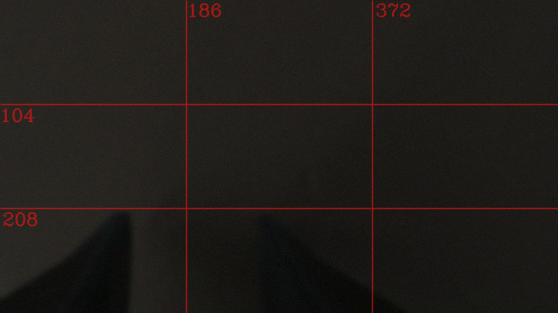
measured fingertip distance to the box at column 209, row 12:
0.061 m.
